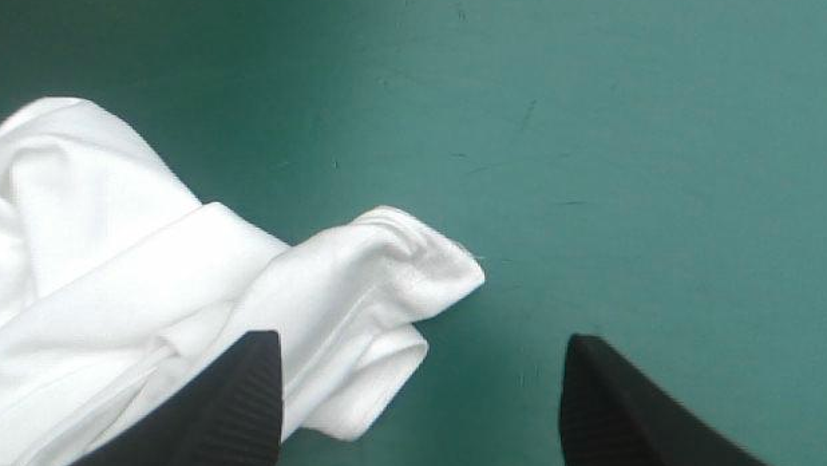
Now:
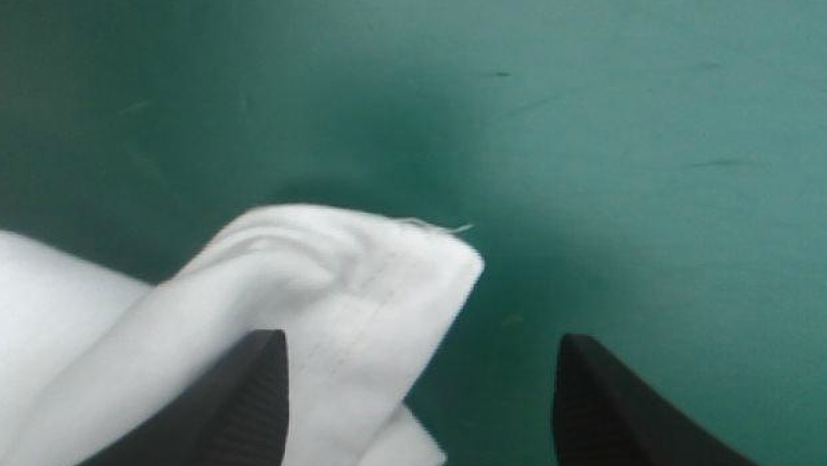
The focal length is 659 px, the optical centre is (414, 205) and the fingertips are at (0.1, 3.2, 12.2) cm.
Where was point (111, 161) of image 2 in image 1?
[268, 189]
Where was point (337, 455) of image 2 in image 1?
[374, 326]
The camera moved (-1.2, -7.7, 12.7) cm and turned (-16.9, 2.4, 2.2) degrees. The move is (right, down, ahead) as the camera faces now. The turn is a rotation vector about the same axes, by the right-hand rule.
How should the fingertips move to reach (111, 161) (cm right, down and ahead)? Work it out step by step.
Same point in image 1: (268, 189)
Lens distortion: small
Without the rotation = (268, 189) rotated by (16.9, -2.4, -2.2) degrees = (226, -7)
Parallax in y = -7 − 161 = -168 px
Pixels from centre = -7 − 205 = -212 px
Depth = (focal length × move down − pixels from centre × move ahead) ÷ parallax = (659 × (-7.7) − (-212) × 12.7) ÷ (-168) = (-5074.3 − (-2692.4)) ÷ (-168) = -2381.9 ÷ (-168) = 14.2 cm
Right of the camera = (x − centre x) × depth ÷ focal length = (111 − 414) × 14.2 ÷ 659 = -6.5 cm
Down from the camera = (y − centre y) × depth ÷ focal length = (161 − 205) × 14.2 ÷ 659 = -0.9 cm
From the fingertips = (right, down, depth) − fingertips = (-6.5, -0.9, 14.2) − (0.1, 3.2, 12.2) = (-6.6, -4.1, 2.0) cm
Between the fingers? no
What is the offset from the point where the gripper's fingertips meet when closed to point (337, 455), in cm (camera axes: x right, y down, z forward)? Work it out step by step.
Same point in image 1: (374, 326)
Lens distortion: small
Without the rotation = (374, 326) rotated by (16.9, -2.4, -2.2) degrees = (347, 132)
Parallax in y = 132 − 455 = -323 px
Pixels from centre = 132 − 205 = -73 px
Depth = (focal length × move down − pixels from centre × move ahead) ÷ parallax = (659 × (-7.7) − (-73) × 12.7) ÷ (-323) = (-5074.3 − (-927.1)) ÷ (-323) = -4147.2 ÷ (-323) = 12.8 cm
Right of the camera = (x − centre x) × depth ÷ focal length = (337 − 414) × 12.8 ÷ 659 = -1.5 cm
Down from the camera = (y − centre y) × depth ÷ focal length = (455 − 205) × 12.8 ÷ 659 = 4.9 cm
From the fingertips = (right, down, depth) − fingertips = (-1.5, 4.9, 12.8) − (0.1, 3.2, 12.2) = (-1.6, 1.7, 0.6) cm
Between the fingers? maybe
